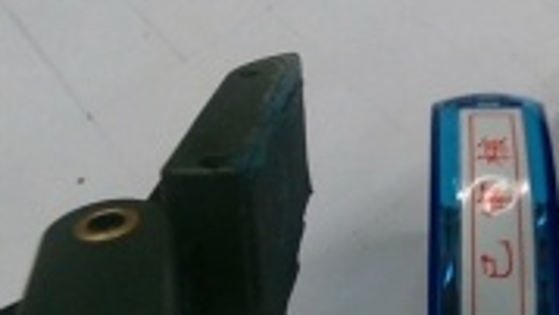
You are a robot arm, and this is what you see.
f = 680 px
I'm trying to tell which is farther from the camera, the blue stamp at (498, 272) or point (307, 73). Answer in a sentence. Between the blue stamp at (498, 272) and point (307, 73), the more distant from the lens is point (307, 73).
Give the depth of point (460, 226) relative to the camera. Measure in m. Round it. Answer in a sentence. Point (460, 226) lies at roughly 0.09 metres from the camera.
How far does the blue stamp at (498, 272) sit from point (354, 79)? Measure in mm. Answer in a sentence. The vector from point (354, 79) to the blue stamp at (498, 272) has a length of 105 millimetres.
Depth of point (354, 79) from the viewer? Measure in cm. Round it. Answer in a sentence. Point (354, 79) is at a depth of 19 centimetres.
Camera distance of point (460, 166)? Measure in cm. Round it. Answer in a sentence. Point (460, 166) lies at roughly 10 centimetres from the camera.
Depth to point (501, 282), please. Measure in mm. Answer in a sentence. From the lens, point (501, 282) is about 90 millimetres away.
